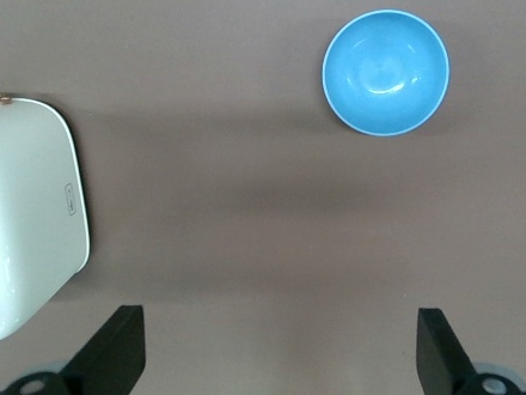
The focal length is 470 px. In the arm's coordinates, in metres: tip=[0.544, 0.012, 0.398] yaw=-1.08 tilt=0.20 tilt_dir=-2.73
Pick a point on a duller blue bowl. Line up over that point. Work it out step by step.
Duller blue bowl: at (386, 62)
Where the gripper would land: (307, 99)
Gap right in the picture ~ 0.091 m
Gap up in the picture ~ 0.042 m
Picture right, in the arm's axes = (cos(yaw), sin(yaw)) = (cos(-1.08), sin(-1.08)) = (0.471, -0.882)
Picture up, in the arm's axes = (-sin(yaw), cos(yaw)) = (0.882, 0.471)
Move = gap right * picture right + gap up * picture up = 0.091 * (0.471, -0.882) + 0.042 * (0.882, 0.471) = (0.080, -0.060) m
Target = tip + move = (0.544, 0.012) + (0.080, -0.060) = (0.624, -0.048) m
Distance to move = sqrt(0.080**2 + (-0.060)**2) = 0.100 m
Lined up before moving (within 0.02 m)? 0.100 >= 0.02, so no
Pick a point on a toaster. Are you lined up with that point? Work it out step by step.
Toaster: at (6, 220)
Where the gripper would land: (307, 99)
Gap right in the picture ~ -0.279 m
Gap up in the picture ~ -0.077 m
Picture right, in the arm's axes = (cos(yaw), sin(yaw)) = (cos(-1.08), sin(-1.08)) = (0.471, -0.882)
Picture up, in the arm's axes = (-sin(yaw), cos(yaw)) = (0.882, 0.471)
Move = gap right * picture right + gap up * picture up = -0.279 * (0.471, -0.882) + (-0.077) * (0.882, 0.471) = (-0.199, 0.210) m
Target = tip + move = (0.544, 0.012) + (-0.199, 0.210) = (0.345, 0.222) m
Distance to move = sqrt((-0.199)**2 + 0.210**2) = 0.289 m
Lined up (within 0.02 m)? 0.289 >= 0.02, so no
